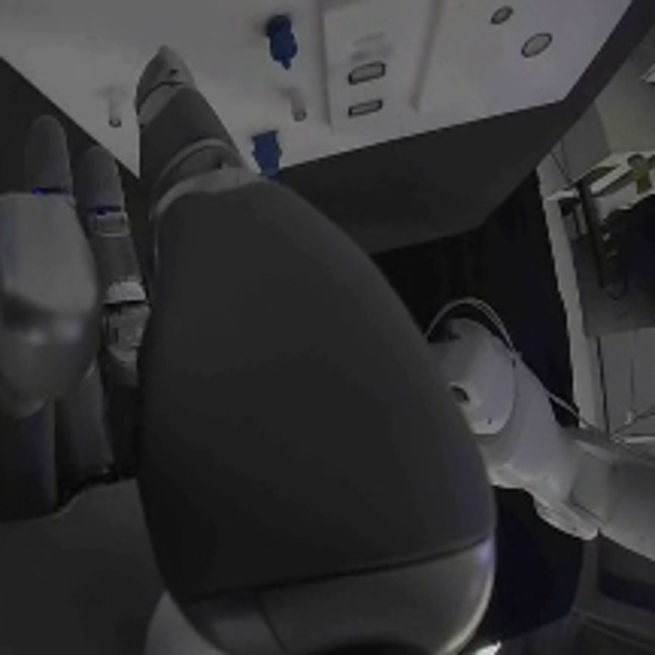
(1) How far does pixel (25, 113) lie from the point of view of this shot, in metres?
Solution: 0.181
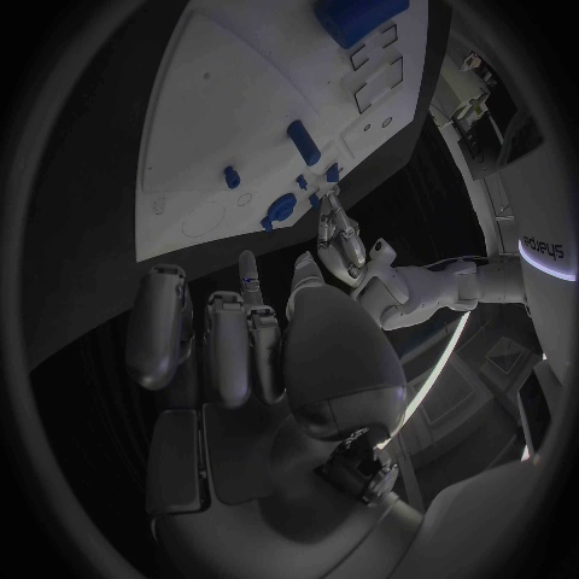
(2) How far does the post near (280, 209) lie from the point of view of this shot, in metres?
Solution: 0.283
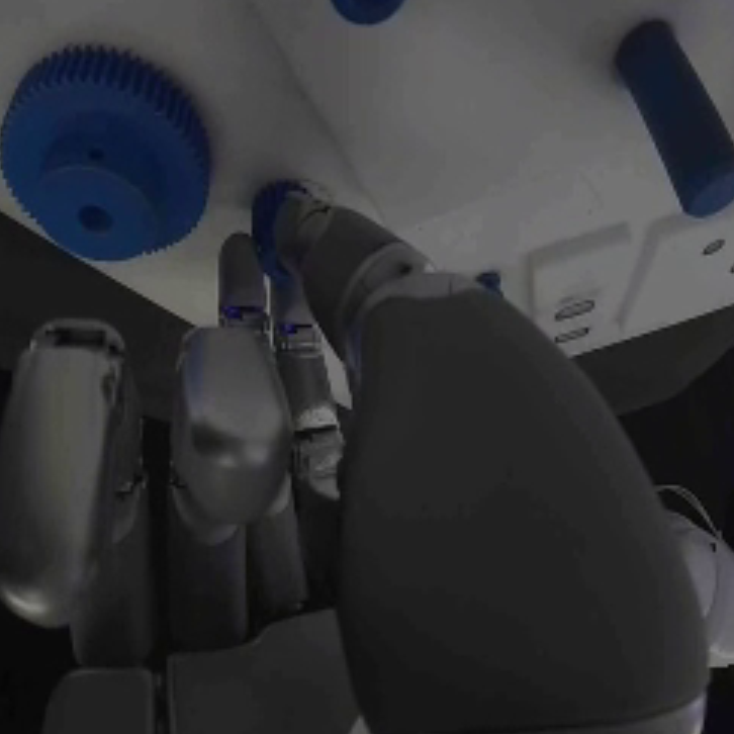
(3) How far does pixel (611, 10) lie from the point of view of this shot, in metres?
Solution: 0.068
